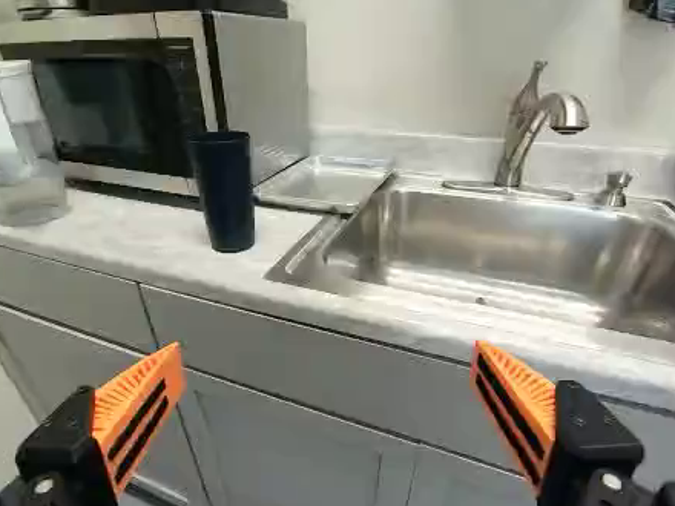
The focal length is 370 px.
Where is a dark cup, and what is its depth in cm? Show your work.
Pixel: (226, 190)
Edge pixels: (199, 194), (253, 189)
Size in pixels = √((253 − 199)² + (194 − 189)²) = 54 px
Real size ≈ 7.6 cm
Depth = focal length × real size / size in pixels = 370 × 7.6 / 54 = 52.1 cm
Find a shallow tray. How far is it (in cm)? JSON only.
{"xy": [325, 186], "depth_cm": 82.1}
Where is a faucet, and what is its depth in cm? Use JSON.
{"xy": [525, 134], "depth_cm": 68.1}
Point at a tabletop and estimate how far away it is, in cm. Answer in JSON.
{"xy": [164, 250], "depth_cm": 57.9}
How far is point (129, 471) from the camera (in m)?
0.135
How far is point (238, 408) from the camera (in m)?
0.648
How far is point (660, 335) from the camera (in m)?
0.591
